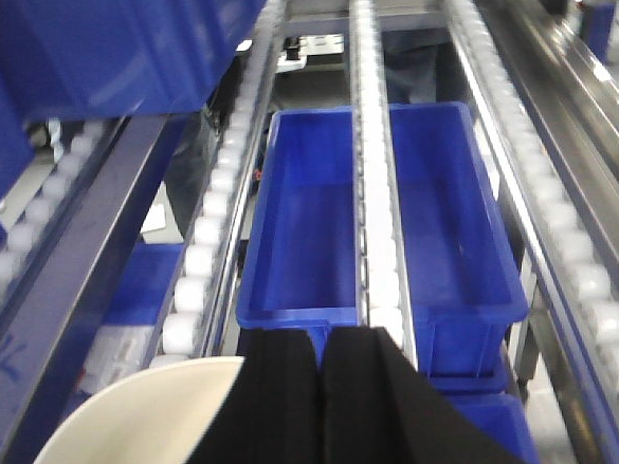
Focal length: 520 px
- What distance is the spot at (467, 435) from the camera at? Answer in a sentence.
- The z-distance from the camera to the spot at (467, 435) is 7.4 centimetres.
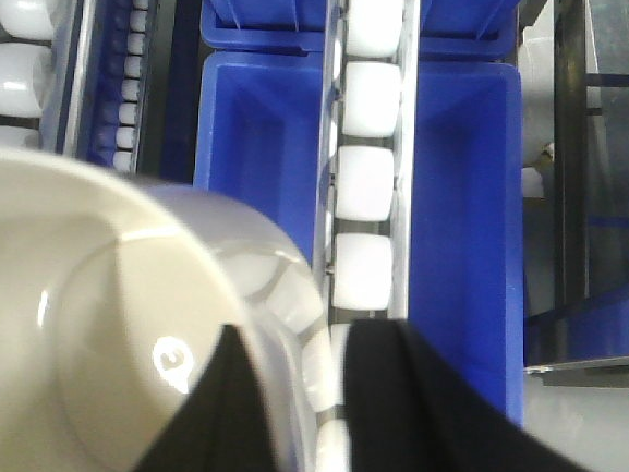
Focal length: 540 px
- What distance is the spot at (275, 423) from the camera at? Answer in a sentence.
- The z-distance from the camera to the spot at (275, 423) is 8.9 centimetres.
